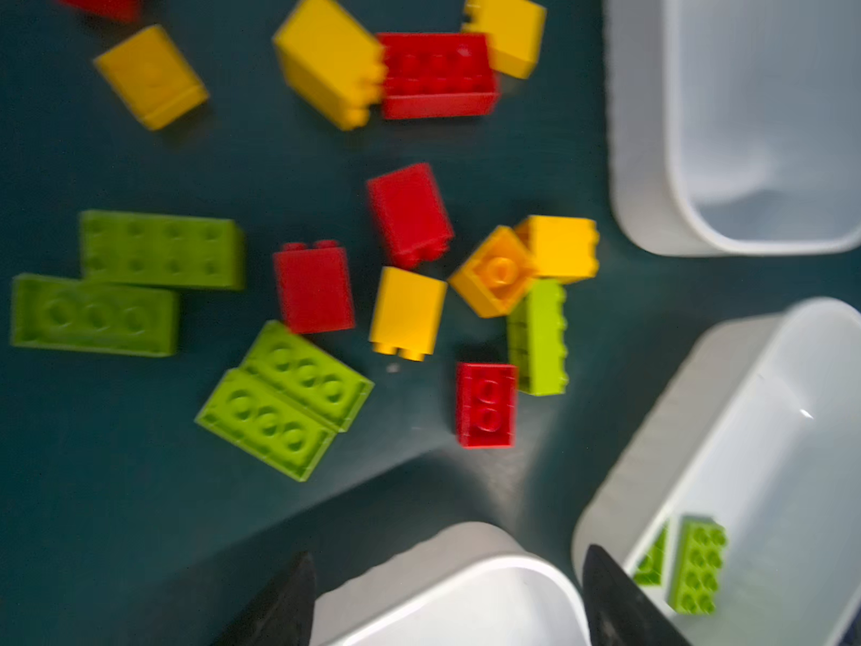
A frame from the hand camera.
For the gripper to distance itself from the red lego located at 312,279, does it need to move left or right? Right
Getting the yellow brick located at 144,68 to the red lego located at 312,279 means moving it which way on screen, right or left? Right
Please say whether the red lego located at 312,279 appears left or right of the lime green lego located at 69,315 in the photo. Right
